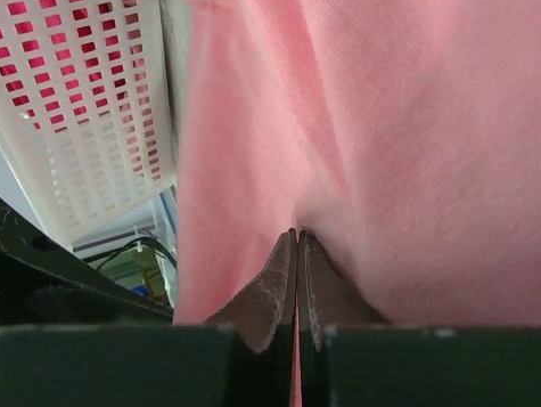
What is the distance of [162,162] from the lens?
14.34 inches

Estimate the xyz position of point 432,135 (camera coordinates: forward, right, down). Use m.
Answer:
(0.078, 0.029, -0.012)

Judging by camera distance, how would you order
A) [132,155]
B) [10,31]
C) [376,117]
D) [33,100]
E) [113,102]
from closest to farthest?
[376,117] < [10,31] < [33,100] < [113,102] < [132,155]

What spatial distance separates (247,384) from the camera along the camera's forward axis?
0.04 m

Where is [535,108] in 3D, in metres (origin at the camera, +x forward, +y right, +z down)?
(0.061, 0.039, -0.014)

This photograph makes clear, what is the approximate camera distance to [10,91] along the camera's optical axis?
24.5 cm

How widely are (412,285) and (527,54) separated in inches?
1.91

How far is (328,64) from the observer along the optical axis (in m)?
0.09

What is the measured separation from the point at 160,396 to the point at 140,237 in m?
0.75

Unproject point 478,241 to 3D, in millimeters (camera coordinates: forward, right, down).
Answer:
(75, 36, 7)

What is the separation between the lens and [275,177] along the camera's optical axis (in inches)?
6.05

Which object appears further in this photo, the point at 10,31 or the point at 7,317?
the point at 10,31

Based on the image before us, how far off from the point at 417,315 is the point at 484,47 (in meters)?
0.05

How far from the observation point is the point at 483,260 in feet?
0.25

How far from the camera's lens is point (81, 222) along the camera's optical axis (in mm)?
353

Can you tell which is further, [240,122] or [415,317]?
[240,122]

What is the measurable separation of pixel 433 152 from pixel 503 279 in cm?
2.5

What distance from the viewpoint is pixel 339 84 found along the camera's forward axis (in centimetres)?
8.8

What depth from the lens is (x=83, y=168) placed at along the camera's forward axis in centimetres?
31.6

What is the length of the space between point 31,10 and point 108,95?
2.81 inches

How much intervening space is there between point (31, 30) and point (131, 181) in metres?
0.15

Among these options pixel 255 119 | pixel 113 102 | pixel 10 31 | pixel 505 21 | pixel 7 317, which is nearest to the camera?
pixel 505 21
